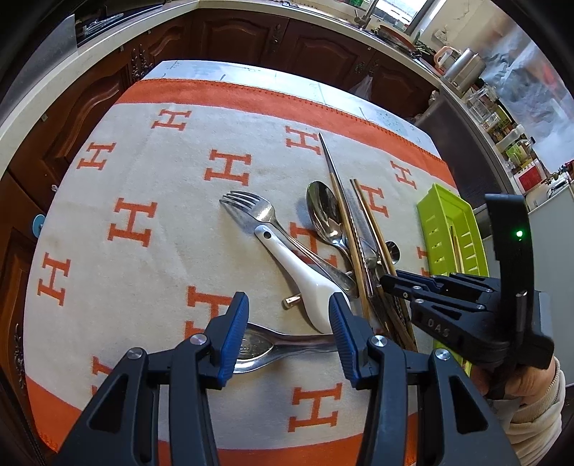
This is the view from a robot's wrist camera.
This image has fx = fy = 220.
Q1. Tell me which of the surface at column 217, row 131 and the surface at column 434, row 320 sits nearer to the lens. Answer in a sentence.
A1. Between the surface at column 217, row 131 and the surface at column 434, row 320, the one closer to the camera is the surface at column 434, row 320.

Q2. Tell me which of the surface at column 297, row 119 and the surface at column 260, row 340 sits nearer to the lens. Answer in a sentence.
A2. Between the surface at column 297, row 119 and the surface at column 260, row 340, the one closer to the camera is the surface at column 260, row 340.

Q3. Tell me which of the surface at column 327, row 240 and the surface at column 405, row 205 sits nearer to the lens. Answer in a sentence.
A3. Between the surface at column 327, row 240 and the surface at column 405, row 205, the one closer to the camera is the surface at column 327, row 240.

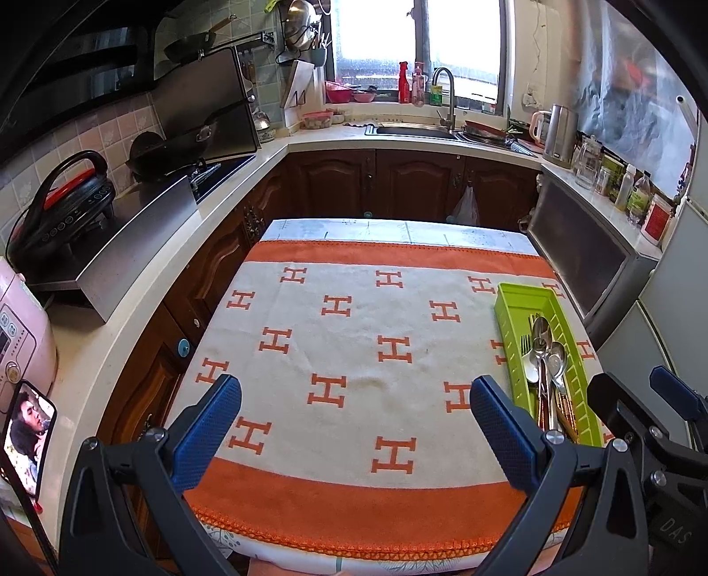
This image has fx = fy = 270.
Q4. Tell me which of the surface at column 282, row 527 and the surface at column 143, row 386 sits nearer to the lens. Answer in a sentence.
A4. Between the surface at column 282, row 527 and the surface at column 143, row 386, the one closer to the camera is the surface at column 282, row 527.

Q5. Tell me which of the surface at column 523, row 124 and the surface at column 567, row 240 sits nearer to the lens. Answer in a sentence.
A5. Between the surface at column 523, row 124 and the surface at column 567, row 240, the one closer to the camera is the surface at column 567, row 240.

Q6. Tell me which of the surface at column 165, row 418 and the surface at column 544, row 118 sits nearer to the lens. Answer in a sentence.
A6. Between the surface at column 165, row 418 and the surface at column 544, row 118, the one closer to the camera is the surface at column 165, row 418.

